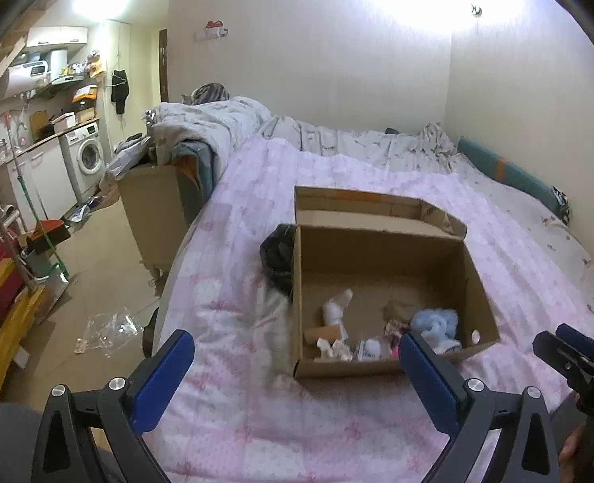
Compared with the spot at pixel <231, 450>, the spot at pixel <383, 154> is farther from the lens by 97.3 cm.
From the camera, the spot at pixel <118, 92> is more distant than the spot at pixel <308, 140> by 90.9 cm.
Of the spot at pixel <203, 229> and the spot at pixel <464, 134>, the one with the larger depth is the spot at pixel <464, 134>.
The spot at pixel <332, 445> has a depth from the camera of 20.4 cm.
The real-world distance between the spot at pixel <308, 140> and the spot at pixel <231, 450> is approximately 112.9 cm.
